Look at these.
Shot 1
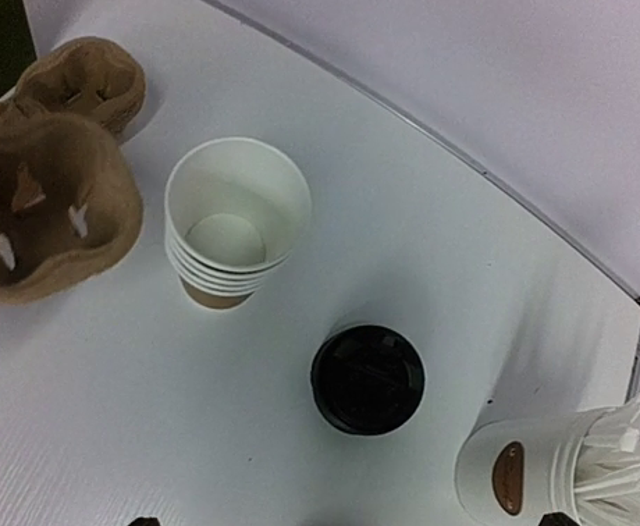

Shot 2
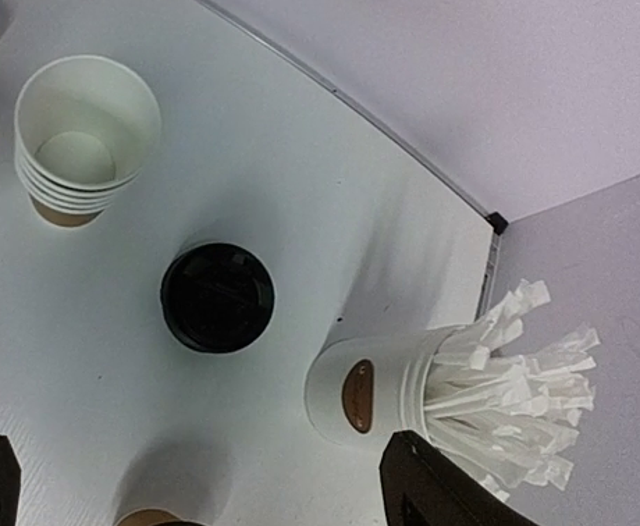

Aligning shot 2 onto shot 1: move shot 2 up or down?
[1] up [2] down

2

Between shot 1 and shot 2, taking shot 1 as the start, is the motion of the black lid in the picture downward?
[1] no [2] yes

1

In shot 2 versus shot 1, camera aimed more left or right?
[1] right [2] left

1

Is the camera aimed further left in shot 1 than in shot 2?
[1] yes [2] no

1

